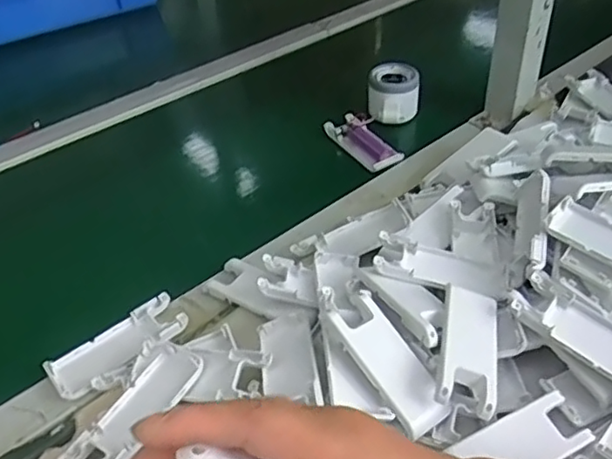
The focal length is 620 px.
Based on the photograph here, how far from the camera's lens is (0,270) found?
107.3cm

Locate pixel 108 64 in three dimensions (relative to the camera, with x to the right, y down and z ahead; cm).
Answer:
(-32.9, -27.5, 103.5)

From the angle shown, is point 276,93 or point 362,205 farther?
point 276,93

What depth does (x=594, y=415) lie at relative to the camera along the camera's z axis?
419mm

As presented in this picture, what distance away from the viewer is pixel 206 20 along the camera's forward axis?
1.19 m

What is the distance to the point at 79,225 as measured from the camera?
1.07 meters

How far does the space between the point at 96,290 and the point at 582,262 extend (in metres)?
0.86

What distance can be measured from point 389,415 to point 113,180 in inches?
30.73

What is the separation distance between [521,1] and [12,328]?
3.095 ft

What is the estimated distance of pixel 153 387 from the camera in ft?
1.44

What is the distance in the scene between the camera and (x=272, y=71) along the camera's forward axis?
3.575ft

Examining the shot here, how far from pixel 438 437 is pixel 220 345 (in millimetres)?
168

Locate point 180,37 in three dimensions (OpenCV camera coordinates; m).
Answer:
(-0.245, -0.373, 1.205)

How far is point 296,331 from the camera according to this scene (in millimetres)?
456

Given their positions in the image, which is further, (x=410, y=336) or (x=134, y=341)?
(x=134, y=341)

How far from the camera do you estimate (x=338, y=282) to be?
1.641 ft

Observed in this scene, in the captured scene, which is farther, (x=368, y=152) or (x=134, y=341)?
(x=368, y=152)

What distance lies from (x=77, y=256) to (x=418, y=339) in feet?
2.65

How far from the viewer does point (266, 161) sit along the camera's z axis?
1.22m

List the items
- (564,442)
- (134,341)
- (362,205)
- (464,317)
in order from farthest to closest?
(362,205) → (134,341) → (464,317) → (564,442)

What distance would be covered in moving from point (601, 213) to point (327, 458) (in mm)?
344

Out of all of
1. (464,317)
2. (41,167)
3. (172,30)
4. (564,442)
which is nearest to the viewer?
(564,442)

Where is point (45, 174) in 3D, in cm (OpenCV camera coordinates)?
(-42.9, -9.0, 103.3)
